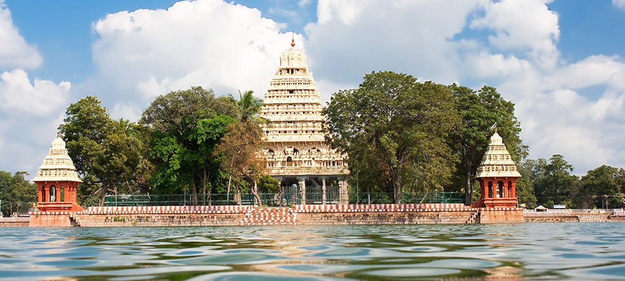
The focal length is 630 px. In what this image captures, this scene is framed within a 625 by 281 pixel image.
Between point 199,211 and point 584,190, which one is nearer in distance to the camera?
point 199,211

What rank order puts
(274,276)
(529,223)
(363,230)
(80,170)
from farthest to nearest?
1. (80,170)
2. (529,223)
3. (363,230)
4. (274,276)

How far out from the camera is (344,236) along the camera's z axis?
60.0 feet

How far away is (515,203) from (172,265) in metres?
33.3

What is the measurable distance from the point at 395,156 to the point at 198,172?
54.1ft

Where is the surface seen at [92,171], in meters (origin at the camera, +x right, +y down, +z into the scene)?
(-16.20, 2.28, 46.53)

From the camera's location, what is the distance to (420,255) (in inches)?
426

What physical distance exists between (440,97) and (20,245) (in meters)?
30.4

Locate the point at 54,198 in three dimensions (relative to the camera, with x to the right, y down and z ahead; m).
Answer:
(-17.77, 3.99, 43.50)

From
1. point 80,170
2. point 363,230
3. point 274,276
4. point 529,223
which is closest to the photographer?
point 274,276

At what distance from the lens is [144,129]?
168 feet

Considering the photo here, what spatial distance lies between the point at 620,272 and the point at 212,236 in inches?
543

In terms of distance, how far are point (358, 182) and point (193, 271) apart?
35215 mm

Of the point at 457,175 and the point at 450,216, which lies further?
the point at 457,175

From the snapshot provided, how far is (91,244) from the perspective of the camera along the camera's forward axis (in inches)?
619

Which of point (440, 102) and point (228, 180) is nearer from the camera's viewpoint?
point (440, 102)

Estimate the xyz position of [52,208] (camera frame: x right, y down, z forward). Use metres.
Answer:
(-16.46, 4.29, 39.91)

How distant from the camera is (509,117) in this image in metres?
46.7

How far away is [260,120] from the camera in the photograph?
55.8 metres

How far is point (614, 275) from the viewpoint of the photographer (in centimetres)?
774

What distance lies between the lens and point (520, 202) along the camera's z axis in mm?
70750

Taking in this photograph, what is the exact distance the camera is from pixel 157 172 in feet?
151

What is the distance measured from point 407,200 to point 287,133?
3030 cm
